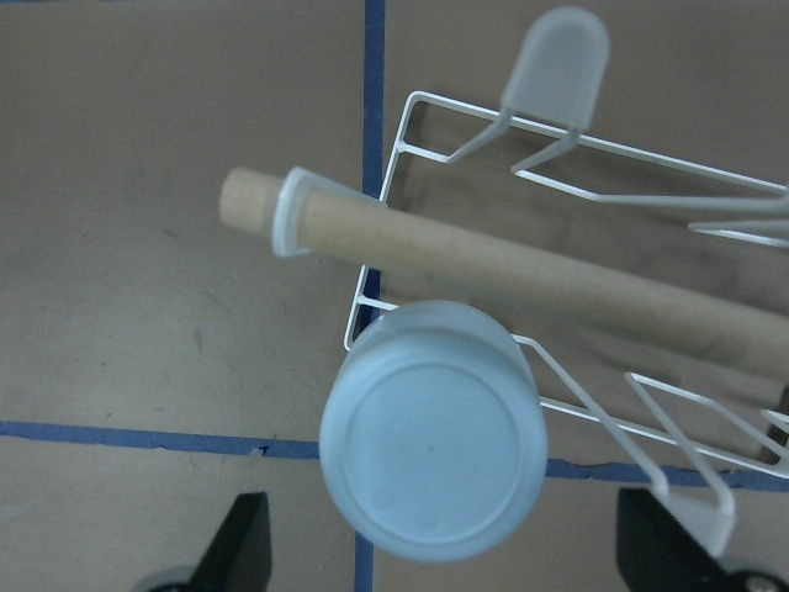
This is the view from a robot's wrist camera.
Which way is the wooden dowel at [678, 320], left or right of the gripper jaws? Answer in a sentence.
Pretty sure it's right.
